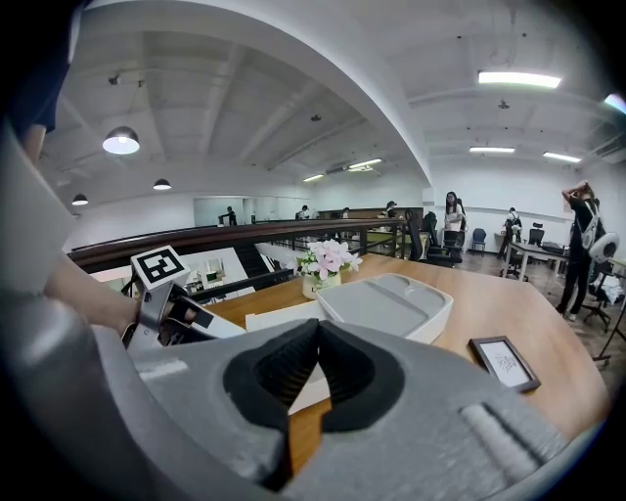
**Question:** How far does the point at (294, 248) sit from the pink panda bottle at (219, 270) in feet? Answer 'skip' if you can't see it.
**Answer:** skip

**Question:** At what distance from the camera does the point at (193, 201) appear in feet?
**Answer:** Around 14 feet

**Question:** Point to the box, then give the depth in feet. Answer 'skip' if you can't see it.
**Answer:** (387, 304), 1 foot

